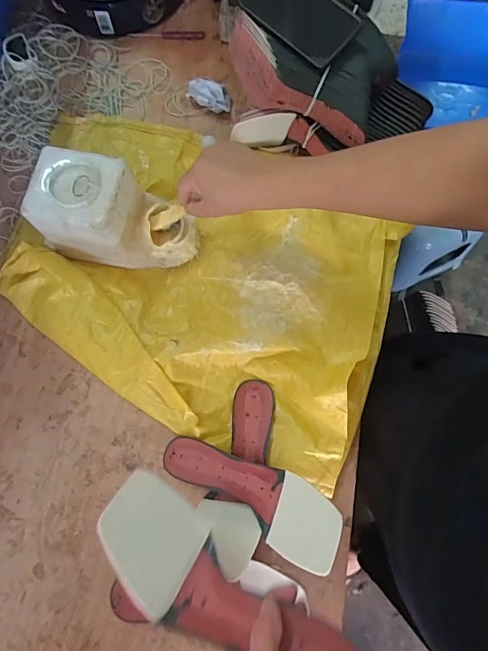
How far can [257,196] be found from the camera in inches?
17.90

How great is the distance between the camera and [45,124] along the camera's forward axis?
69.7 cm

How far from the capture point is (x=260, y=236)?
2.130 ft

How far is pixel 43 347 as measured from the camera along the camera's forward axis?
24.10 inches

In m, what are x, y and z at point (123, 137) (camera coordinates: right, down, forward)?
(-0.189, -0.293, 0.668)

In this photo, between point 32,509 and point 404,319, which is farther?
point 404,319

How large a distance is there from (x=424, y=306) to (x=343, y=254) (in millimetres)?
767

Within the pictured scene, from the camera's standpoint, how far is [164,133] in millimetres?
664

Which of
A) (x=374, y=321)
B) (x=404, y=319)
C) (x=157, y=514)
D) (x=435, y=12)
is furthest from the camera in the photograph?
(x=435, y=12)

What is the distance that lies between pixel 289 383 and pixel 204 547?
9.29 inches

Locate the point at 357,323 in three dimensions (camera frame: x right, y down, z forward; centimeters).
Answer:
(15.6, -0.3, 58.5)

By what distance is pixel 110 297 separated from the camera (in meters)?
0.60

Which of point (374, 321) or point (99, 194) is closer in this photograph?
point (99, 194)

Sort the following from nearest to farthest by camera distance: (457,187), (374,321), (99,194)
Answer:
(457,187) → (99,194) → (374,321)

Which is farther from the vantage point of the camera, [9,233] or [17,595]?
[9,233]

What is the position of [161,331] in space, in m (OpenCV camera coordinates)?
(-0.111, 0.008, 0.579)

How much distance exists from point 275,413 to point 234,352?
0.10m

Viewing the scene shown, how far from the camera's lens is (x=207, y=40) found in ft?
2.43

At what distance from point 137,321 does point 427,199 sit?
395 millimetres

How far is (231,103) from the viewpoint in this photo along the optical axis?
2.361 feet

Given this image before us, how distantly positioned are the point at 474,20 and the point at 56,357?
1.72 meters

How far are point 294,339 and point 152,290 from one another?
21.4 cm

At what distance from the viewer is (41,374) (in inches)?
23.79
